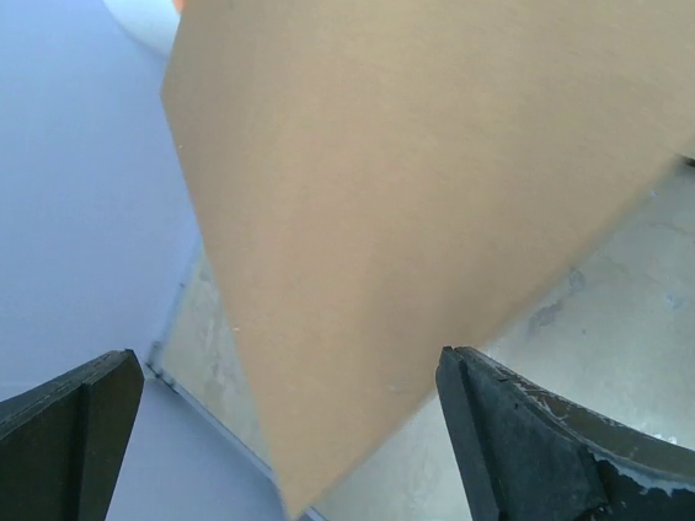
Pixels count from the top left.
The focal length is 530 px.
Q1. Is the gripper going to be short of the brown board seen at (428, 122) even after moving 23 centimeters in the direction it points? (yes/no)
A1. no

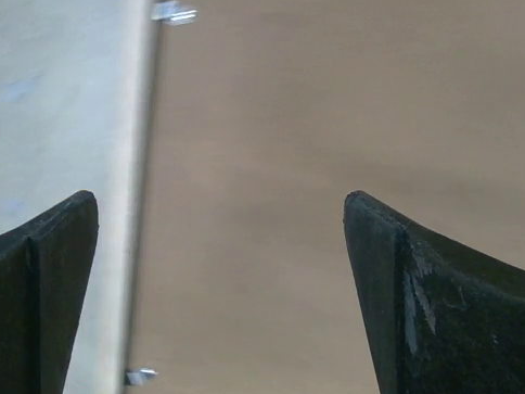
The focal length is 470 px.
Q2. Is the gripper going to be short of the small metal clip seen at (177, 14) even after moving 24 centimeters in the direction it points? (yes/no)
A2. no

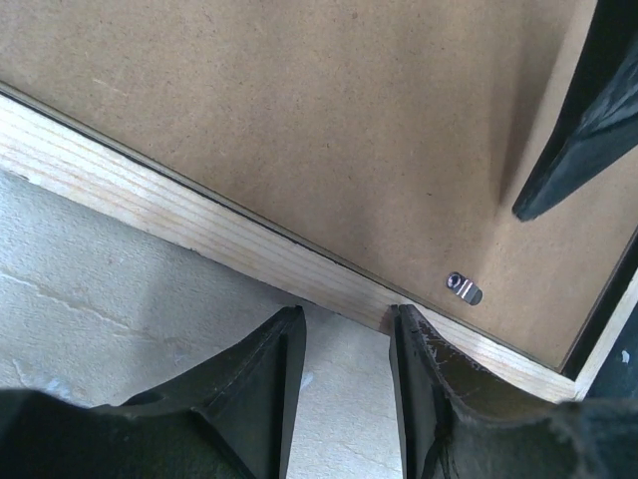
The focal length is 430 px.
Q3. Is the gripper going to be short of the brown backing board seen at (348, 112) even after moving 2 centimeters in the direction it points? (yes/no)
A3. yes

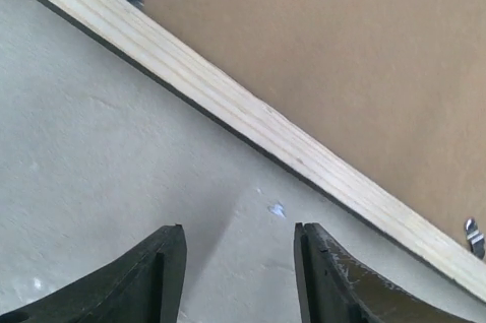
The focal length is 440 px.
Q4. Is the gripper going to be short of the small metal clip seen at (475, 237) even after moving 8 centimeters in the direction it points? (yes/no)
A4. no

